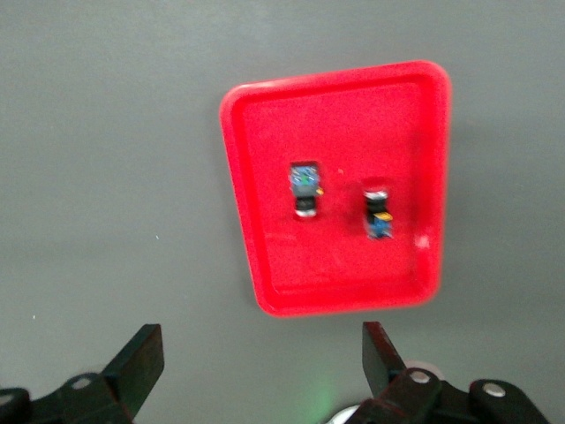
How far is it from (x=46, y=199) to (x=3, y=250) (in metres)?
0.124

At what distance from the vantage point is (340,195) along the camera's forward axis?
18.46 inches

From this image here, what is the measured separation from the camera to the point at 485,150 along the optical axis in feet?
1.444

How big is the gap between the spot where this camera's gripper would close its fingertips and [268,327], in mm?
420

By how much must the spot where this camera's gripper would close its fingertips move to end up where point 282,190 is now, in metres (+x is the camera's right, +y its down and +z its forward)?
(0.006, -0.097, 0.303)

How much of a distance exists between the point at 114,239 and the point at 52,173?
0.398ft

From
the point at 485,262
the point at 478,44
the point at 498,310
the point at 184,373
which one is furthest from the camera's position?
the point at 184,373

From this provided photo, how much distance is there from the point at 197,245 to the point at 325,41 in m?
0.322

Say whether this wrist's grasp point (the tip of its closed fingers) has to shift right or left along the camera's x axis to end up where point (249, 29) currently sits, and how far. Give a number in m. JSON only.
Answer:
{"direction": "left", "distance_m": 0.031}

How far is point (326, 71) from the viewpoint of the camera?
16.02 inches

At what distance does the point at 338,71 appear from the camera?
0.392m

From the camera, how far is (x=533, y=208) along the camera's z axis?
47.1 centimetres

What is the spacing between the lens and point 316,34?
0.391m

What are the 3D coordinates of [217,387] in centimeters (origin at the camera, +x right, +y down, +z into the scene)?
(-12.4, 31.5, 62.5)

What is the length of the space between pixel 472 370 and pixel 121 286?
0.612m

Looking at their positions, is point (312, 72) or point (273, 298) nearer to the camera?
point (312, 72)

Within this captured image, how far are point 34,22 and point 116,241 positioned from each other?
28.8 cm

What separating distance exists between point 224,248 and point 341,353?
0.276m

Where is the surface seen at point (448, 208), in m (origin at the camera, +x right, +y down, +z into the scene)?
(0.226, -0.011, 0.474)

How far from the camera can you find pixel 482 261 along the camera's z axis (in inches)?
19.97

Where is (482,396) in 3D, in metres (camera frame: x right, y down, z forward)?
(0.055, 0.050, 0.094)

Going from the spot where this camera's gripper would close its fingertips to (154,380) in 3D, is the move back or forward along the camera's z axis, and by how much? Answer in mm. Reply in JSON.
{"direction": "back", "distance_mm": 20}

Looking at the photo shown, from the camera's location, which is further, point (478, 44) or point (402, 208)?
point (402, 208)

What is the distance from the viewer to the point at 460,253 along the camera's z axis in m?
0.503

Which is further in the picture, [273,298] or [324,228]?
[273,298]

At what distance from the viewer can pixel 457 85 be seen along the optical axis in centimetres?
40.9

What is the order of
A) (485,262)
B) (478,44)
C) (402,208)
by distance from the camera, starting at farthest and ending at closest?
(485,262)
(402,208)
(478,44)
